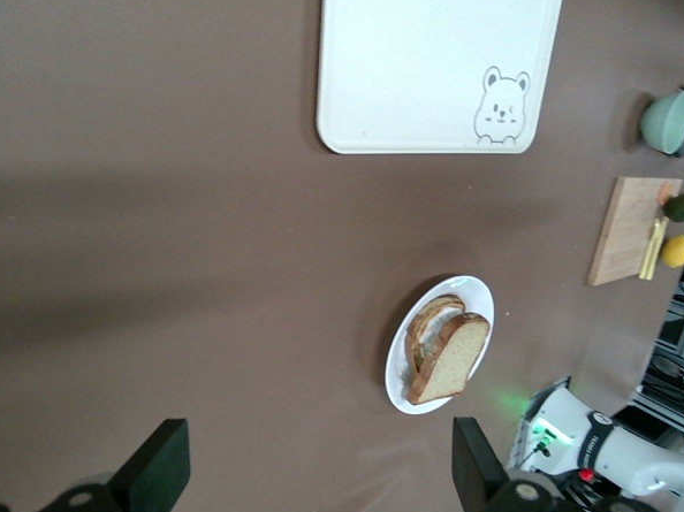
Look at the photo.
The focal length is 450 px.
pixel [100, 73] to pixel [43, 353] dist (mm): 228
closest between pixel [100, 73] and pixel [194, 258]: pixel [100, 73]
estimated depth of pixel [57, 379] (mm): 378
